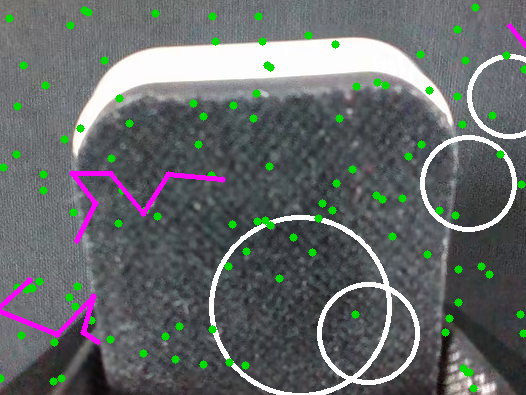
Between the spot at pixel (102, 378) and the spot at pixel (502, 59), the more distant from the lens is the spot at pixel (502, 59).
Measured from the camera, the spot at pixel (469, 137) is twelve inches away.
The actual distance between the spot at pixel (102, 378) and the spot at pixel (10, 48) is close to nine inches.
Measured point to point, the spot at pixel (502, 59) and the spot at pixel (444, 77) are one inch apart.
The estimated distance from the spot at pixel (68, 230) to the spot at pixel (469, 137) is eight inches.
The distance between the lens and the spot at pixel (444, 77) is eleven inches.
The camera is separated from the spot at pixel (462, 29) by eleven inches.
